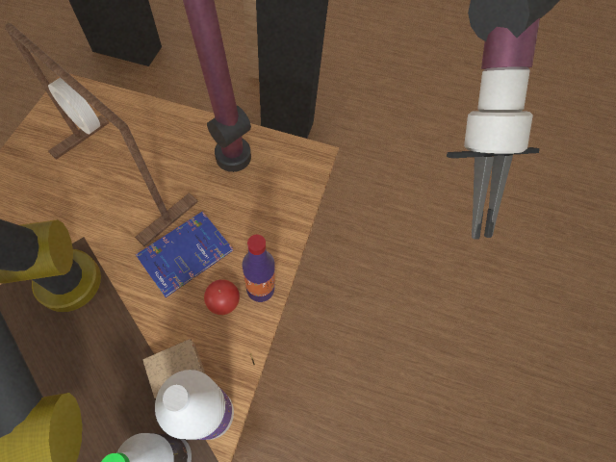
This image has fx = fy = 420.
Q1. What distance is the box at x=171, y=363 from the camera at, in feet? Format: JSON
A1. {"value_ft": 2.5}

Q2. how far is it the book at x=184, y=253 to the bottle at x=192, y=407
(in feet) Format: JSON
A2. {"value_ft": 1.4}

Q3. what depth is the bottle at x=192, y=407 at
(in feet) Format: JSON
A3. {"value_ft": 1.7}

